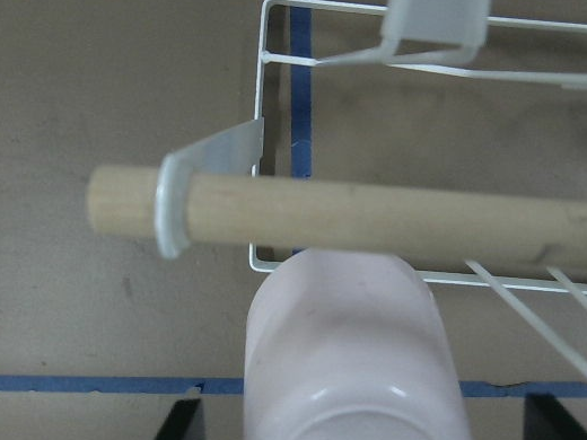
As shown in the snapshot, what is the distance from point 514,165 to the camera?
0.858 feet

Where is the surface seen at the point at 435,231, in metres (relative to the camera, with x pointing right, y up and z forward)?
(0.026, -0.002, 0.094)

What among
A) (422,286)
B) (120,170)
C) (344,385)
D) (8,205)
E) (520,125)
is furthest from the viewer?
(8,205)

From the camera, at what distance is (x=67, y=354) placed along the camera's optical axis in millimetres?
298

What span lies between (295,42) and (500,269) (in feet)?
0.51

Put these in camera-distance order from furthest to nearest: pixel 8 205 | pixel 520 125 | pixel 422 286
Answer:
pixel 8 205, pixel 520 125, pixel 422 286

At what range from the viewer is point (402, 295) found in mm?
159

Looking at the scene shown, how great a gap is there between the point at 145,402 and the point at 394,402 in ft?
0.72

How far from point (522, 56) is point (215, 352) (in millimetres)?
222

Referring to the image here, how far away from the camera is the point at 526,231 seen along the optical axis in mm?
92

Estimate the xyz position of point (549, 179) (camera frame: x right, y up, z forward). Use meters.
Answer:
(0.131, 0.021, 0.262)

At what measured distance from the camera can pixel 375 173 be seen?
0.869ft

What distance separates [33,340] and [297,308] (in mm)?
204

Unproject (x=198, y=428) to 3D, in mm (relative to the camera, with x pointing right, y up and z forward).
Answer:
(-25, -55, 140)

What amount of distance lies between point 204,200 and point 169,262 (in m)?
0.20

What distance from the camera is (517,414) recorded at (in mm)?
291

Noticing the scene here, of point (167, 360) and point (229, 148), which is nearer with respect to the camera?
point (229, 148)

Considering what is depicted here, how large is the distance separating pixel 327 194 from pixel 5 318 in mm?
265

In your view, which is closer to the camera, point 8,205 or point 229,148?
point 229,148

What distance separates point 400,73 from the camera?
0.25m

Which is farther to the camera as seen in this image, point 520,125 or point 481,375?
point 481,375

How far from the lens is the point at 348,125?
261 mm

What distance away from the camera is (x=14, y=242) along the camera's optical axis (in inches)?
11.22
